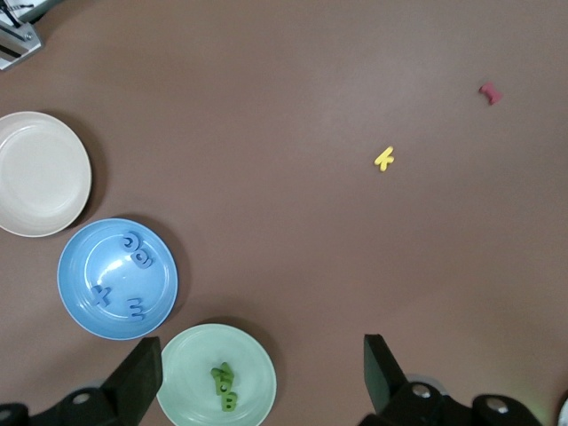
[request] Estimate the camera's range to the surface at <325, 309>.
(A) 55.7 cm (B) 122.6 cm (C) 25.3 cm
[reply] (A)
[request] what is distance of the surface at <123, 378> to the camera
(A) 18.3 cm (B) 11.4 cm
[reply] (B)
[request] Which one is more in the foreground, the surface at <234, 248> or the surface at <461, 406>?
(A) the surface at <461, 406> (B) the surface at <234, 248>
[reply] (A)
[request] the depth at the surface at <174, 366>?
(A) 116.6 cm (B) 56.4 cm
[reply] (B)
[request] How far into the scene is the surface at <212, 132>, counting from the camera?
(A) 15.8 cm (B) 54.4 cm (C) 29.3 cm
[reply] (B)
